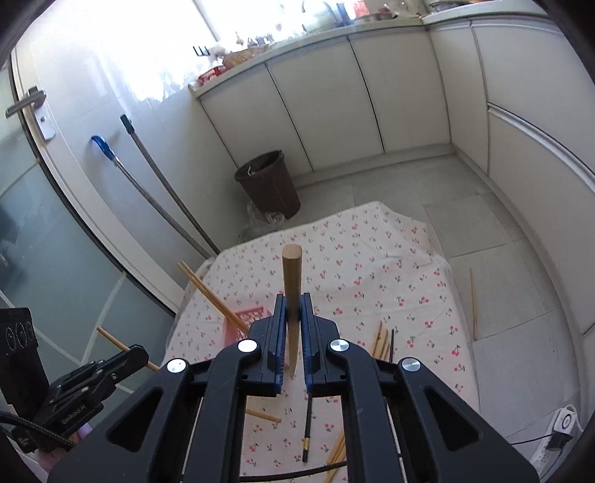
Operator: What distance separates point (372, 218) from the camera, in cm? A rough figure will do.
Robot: 51 centimeters
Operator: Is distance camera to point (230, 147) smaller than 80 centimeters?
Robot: No
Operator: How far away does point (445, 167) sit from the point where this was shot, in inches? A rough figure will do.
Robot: 37 inches
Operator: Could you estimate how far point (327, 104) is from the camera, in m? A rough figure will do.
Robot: 0.94 meters
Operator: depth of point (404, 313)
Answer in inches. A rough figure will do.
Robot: 13 inches
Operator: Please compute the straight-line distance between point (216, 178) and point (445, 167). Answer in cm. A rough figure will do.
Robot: 118 centimeters
